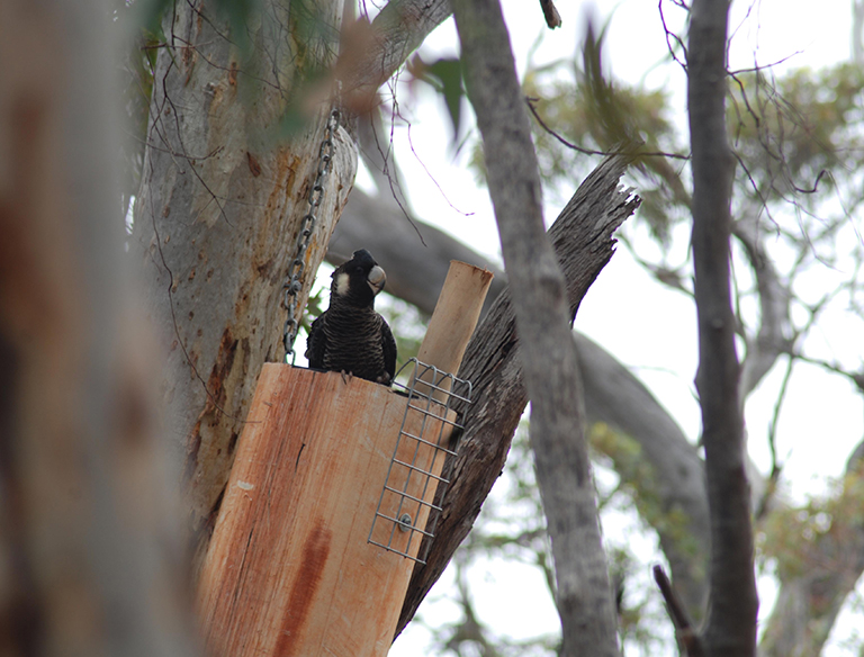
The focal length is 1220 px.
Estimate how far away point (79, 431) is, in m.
1.442
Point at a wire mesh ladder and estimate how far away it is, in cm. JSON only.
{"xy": [419, 459], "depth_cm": 257.0}
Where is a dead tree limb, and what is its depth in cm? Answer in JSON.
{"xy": [503, 366], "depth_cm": 305.7}
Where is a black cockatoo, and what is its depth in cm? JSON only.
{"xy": [354, 325], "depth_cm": 318.0}
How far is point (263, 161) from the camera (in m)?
2.950
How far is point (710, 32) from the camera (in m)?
1.942
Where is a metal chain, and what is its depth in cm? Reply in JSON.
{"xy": [305, 235], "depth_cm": 298.1}
